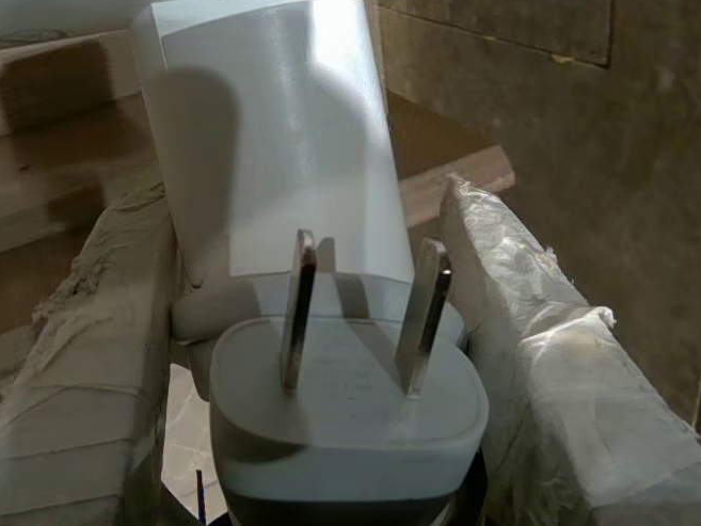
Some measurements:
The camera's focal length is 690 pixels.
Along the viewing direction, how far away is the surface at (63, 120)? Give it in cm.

43.5 cm or so.

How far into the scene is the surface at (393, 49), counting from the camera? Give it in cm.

I'd estimate 59.0 cm.

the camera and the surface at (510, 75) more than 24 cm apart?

Yep

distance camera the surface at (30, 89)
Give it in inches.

I'd estimate 16.6 in.

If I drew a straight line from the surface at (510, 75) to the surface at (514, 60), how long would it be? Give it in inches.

Estimated: 0.5 in.

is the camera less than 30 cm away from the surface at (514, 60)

Nope

